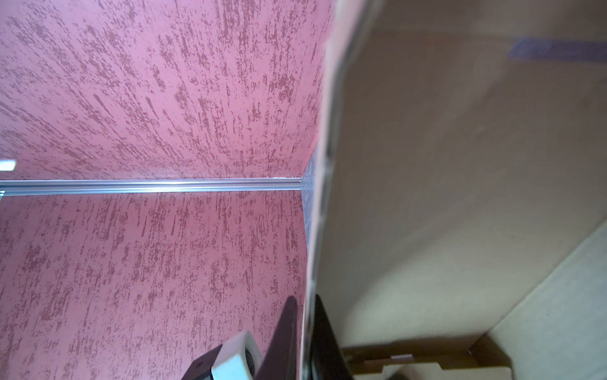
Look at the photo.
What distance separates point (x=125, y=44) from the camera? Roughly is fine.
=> 33 cm.
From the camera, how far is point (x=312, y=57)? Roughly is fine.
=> 39 cm.
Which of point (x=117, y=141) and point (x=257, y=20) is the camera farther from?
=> Point (x=117, y=141).
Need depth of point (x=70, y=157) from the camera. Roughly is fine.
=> 57 cm.
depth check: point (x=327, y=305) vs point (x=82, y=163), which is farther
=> Point (x=82, y=163).
